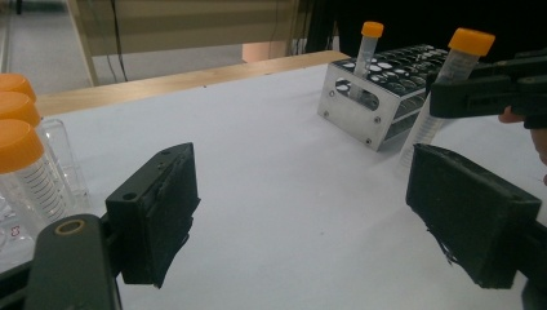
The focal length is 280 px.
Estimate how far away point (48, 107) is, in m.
0.363
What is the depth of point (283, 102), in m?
0.407
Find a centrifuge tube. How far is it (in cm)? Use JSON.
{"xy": [470, 44], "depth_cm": 16.2}
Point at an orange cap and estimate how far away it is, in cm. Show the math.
Pixel: (21, 147)
Opposite edges: (21, 120), (21, 168)
Size in pixels = 168 - 120 = 48 px
Actual size ≈ 1.9 cm
Depth = focal length × actual size / size in pixels = 280 × 1.9 / 48 = 11.1 cm
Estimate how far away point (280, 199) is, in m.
0.258
